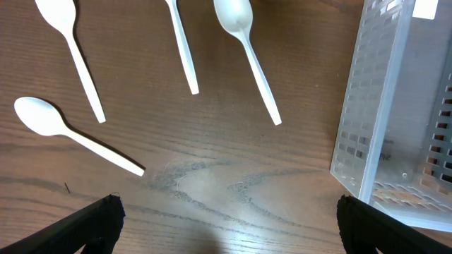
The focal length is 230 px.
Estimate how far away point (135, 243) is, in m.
0.285
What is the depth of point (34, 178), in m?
0.275
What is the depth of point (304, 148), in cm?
27.1
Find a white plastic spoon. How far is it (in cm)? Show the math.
Location: (38, 113)
Edge pixels: (15, 102), (142, 174)
Apparent size = sqrt((142 - 15)^2 + (174 - 102)^2) = 146 px
Physical size ≈ 16.7 cm
Distance = focal length * physical size / apparent size = 230 * 16.7 / 146 = 26.3 cm
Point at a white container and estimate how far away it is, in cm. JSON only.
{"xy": [391, 163], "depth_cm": 27.1}
